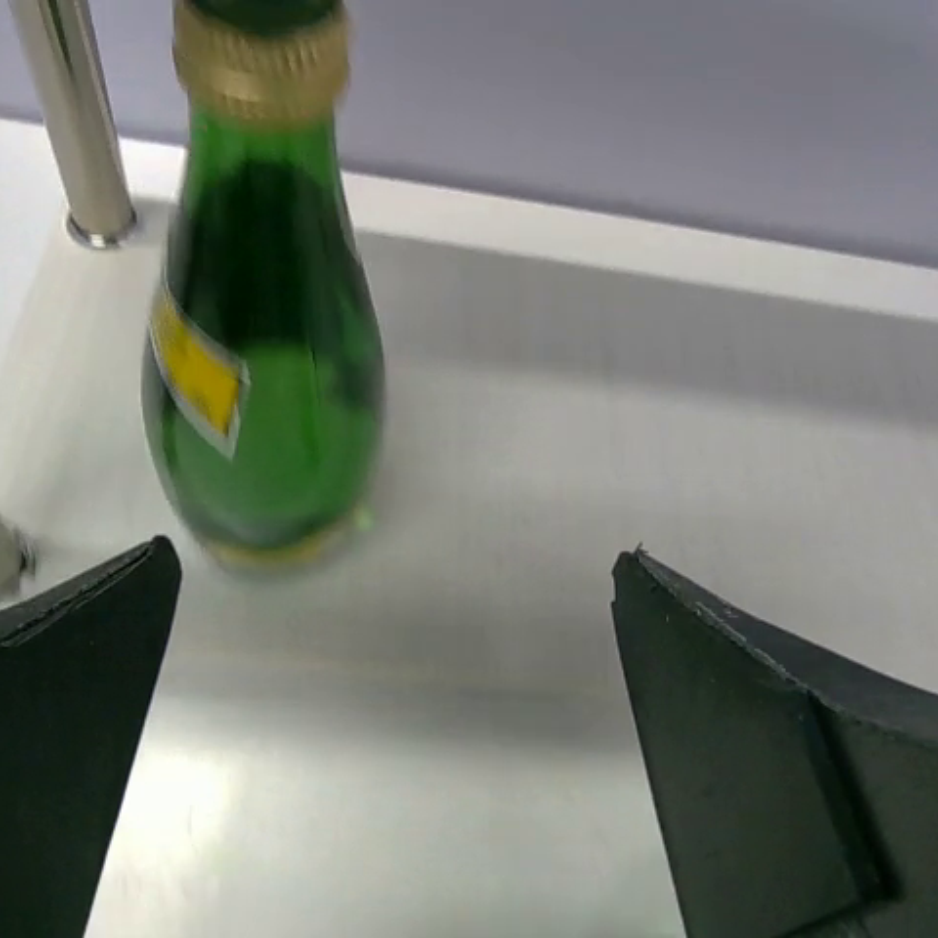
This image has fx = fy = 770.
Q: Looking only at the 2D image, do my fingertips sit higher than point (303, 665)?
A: Yes
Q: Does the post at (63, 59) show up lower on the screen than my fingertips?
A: No
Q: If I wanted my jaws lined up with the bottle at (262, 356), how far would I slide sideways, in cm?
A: Left: 3.0 centimetres
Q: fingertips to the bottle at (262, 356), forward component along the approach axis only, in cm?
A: Approximately 4.6 centimetres
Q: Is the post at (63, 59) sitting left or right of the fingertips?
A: Left
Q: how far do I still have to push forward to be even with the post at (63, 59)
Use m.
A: Approximately 0.193 metres
